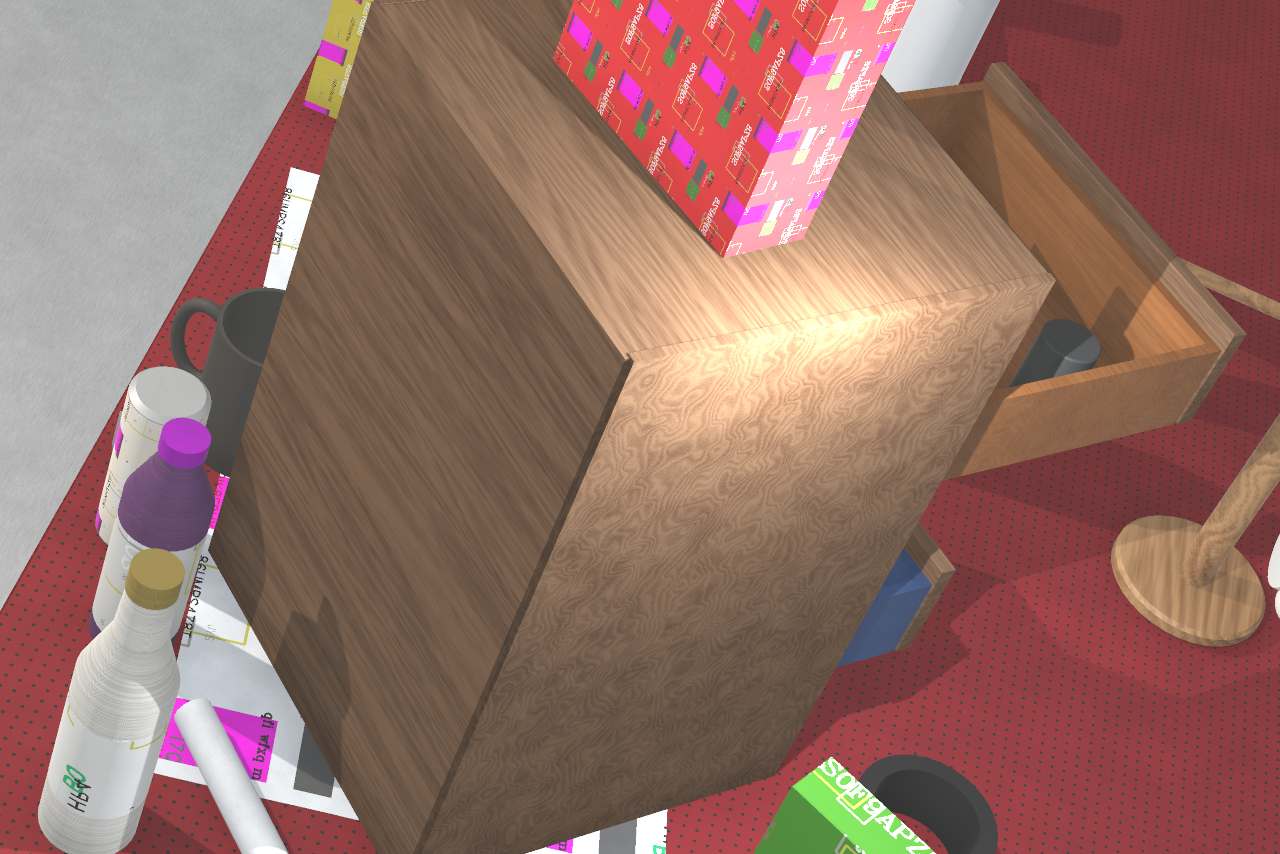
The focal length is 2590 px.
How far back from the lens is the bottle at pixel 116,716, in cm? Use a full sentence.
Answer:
The camera depth at the bottle at pixel 116,716 is 146 centimeters.
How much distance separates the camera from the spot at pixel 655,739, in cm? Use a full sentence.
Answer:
The spot at pixel 655,739 appears at a camera distance of 163 centimeters.
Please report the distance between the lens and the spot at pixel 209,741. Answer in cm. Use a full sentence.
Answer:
Seen from the camera, the spot at pixel 209,741 lies at a depth of 160 centimeters.
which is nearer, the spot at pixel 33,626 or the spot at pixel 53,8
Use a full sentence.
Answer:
In this photo, of the spot at pixel 33,626 and the spot at pixel 53,8, the one closer to the camera is the spot at pixel 33,626.
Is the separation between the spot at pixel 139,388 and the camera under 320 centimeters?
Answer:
Yes.
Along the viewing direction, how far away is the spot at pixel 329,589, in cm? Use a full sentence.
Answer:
The camera is separated from the spot at pixel 329,589 by 161 centimeters.
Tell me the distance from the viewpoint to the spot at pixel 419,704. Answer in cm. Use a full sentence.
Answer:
The z-distance from the camera to the spot at pixel 419,704 is 154 centimeters.
